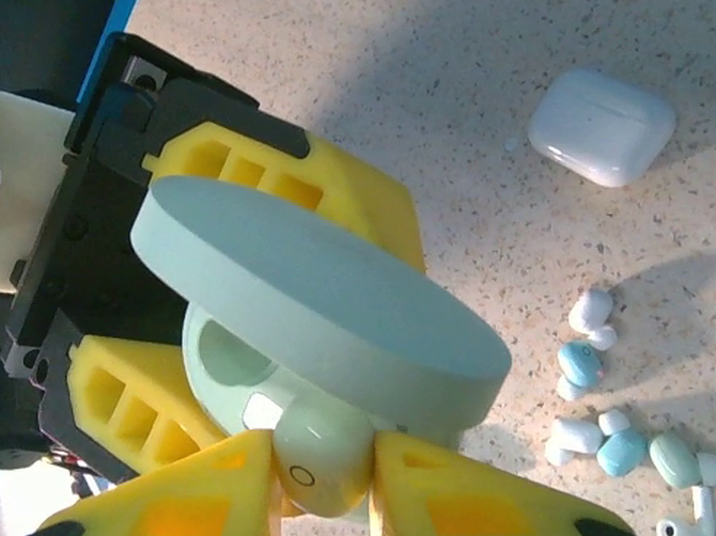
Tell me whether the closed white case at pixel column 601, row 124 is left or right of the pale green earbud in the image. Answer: right
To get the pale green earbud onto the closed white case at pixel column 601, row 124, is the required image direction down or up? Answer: up
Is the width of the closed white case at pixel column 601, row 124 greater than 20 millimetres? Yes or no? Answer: yes
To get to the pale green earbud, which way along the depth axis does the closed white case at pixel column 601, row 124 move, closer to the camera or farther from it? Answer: closer
